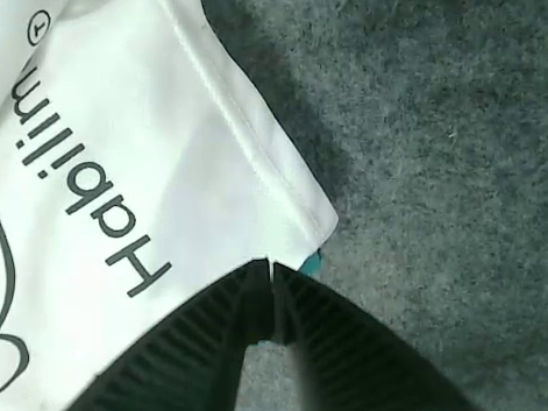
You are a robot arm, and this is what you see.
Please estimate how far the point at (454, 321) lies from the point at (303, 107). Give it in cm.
12.2
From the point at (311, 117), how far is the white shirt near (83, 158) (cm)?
9.7
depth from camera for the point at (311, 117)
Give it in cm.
22.9
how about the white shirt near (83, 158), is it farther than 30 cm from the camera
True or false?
False.
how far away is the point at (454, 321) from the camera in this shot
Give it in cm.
24.5
